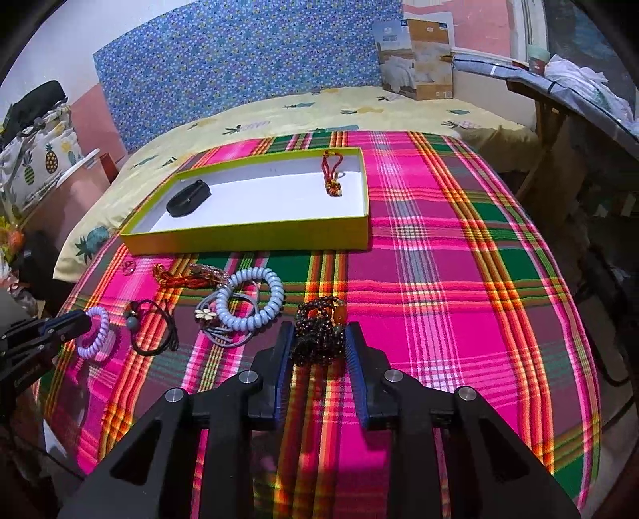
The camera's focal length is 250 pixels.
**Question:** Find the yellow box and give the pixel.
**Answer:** (255, 235)

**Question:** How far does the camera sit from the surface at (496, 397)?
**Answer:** 0.103m

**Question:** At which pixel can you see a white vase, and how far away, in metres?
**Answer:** No white vase visible

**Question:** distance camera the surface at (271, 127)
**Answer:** 0.782m

